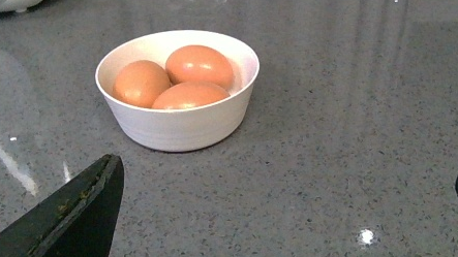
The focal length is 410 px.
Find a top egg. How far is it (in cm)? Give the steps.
Location: (192, 63)
Edge pixels: (167, 61), (231, 70)
Size in pixels = √((231 − 167)² + (70 − 61)²) = 65 px
True size ≈ 5.3 cm
Distance = focal length × true size ÷ size in pixels = 410 × 5.3 ÷ 65 = 33.4 cm
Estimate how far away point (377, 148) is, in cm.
29.8
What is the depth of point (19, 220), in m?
0.074
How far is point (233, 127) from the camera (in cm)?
29.8
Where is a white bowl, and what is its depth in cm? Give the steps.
Location: (183, 130)
Edge pixels: (100, 90), (251, 90)
Size in pixels = 251 − 100 = 151 px
True size ≈ 10.7 cm
Distance = focal length × true size ÷ size in pixels = 410 × 10.7 ÷ 151 = 29.1 cm
